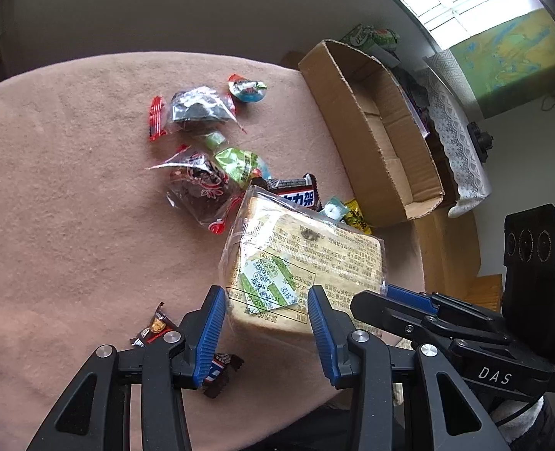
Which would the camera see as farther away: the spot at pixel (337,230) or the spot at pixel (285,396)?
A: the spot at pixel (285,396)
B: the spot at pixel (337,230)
A
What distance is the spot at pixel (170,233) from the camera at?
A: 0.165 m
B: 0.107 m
A
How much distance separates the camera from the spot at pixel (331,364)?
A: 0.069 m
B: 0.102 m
A
